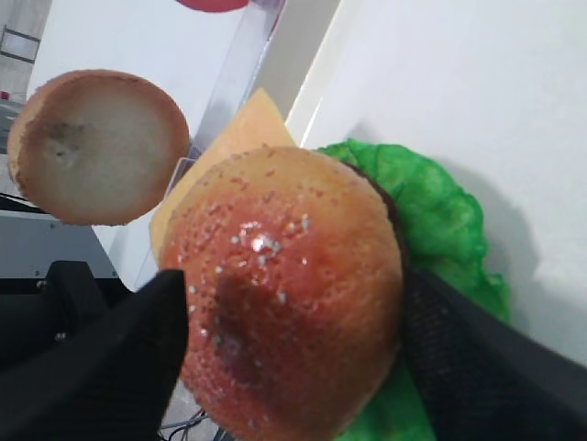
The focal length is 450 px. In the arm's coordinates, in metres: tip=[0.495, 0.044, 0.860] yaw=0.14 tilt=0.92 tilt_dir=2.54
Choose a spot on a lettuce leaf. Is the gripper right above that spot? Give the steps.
Lettuce leaf: at (441, 216)
Going straight down, the gripper lands at: (294, 298)
Offset right in the image ~ 0.021 m
Offset up in the image ~ 0.026 m
Image right, in the arm's axes = (cos(yaw), sin(yaw)) = (cos(0.14), sin(0.14)) = (0.990, 0.140)
Image up, in the arm's axes = (-sin(yaw), cos(yaw)) = (-0.140, 0.990)
Move = offset right * image right + offset up * image up = 0.021 * (0.990, 0.140) + 0.026 * (-0.140, 0.990) = (0.017, 0.029) m
Goal = tip + move = (0.495, 0.044) + (0.017, 0.029) = (0.512, 0.073) m
Distance to move = sqrt(0.017**2 + 0.029**2) = 0.034 m
Lined up (within 0.02 m)? 0.034 >= 0.02, so no
